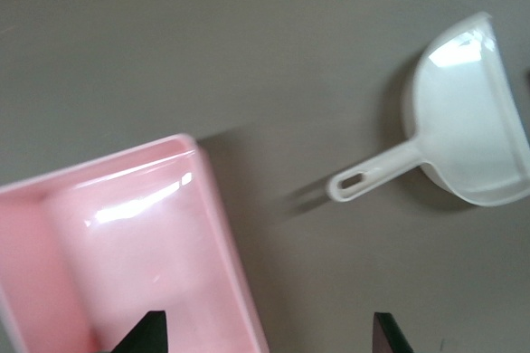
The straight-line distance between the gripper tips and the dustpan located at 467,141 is 416 mm.
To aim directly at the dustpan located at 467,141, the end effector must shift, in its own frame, up.
